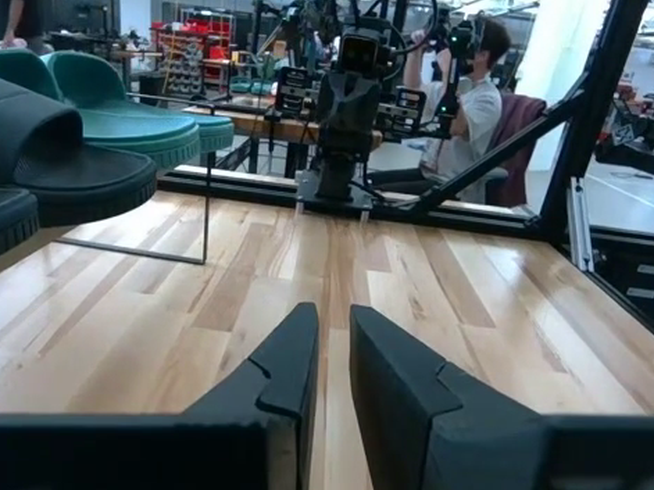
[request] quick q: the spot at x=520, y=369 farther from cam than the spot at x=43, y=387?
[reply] yes
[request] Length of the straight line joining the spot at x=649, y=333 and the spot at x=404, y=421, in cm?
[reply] about 58.4 centimetres
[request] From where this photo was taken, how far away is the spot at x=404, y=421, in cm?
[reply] about 6.7 centimetres
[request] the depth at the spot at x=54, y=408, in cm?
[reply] about 29.9 centimetres
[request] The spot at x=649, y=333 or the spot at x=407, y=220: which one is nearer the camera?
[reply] the spot at x=649, y=333
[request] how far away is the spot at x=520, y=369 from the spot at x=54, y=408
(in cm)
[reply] about 38.9 centimetres
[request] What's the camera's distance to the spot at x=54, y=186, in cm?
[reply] about 20.2 centimetres
